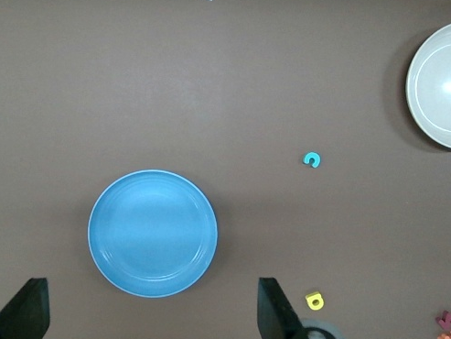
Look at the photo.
> How far does the blue plate at pixel [152, 224] lie from the point of view of this shot?
[a] 12.3 inches
[b] 22.0 inches
[b]
> How far sideways must you move the gripper to be aligned with the blue plate at pixel [152, 224]?
[a] left 1.1 inches
[b] right 1.1 inches
[a]
